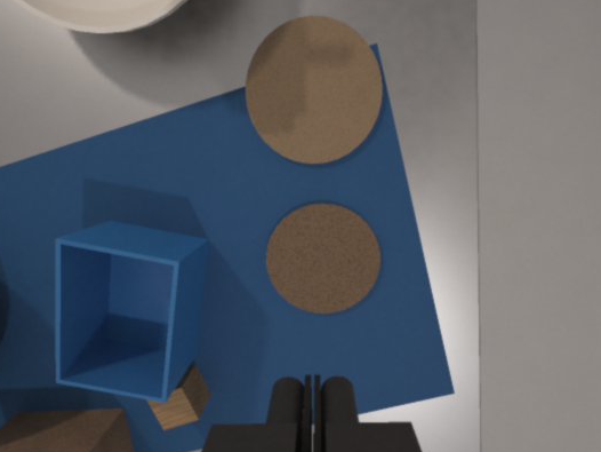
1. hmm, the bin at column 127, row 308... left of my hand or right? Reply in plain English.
To center on the bin at column 127, row 308, the arm must translate left.
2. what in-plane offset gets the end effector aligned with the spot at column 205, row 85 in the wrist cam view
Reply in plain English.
To line the gripper up with the spot at column 205, row 85, it should move 0.076 m to the left and 0.123 m up.
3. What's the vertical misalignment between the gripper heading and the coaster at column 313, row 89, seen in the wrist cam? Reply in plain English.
The tool-frame vertical offset from the gripper line to the coaster at column 313, row 89 comes out to 0.119 m up.
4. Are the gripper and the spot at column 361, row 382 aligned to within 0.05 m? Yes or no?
no
